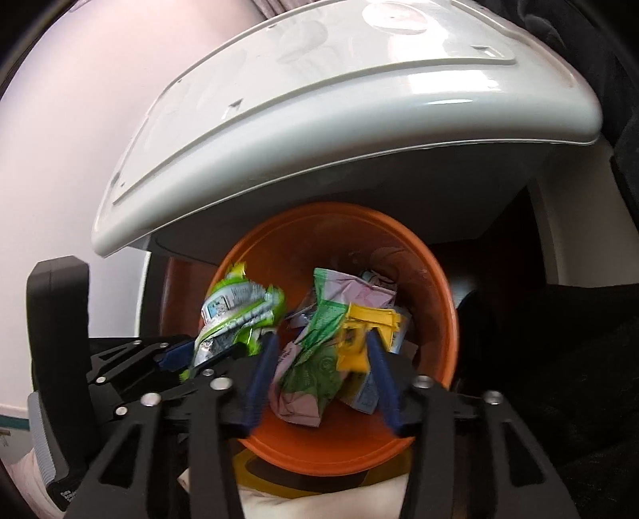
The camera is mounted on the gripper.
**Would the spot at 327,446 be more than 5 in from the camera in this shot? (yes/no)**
Yes.

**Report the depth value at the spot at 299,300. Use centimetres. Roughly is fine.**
32 cm.

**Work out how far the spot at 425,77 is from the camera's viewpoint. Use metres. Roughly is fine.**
0.10 m.

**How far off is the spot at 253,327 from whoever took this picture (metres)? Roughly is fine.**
0.16 m.

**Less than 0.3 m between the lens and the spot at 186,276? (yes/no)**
No.

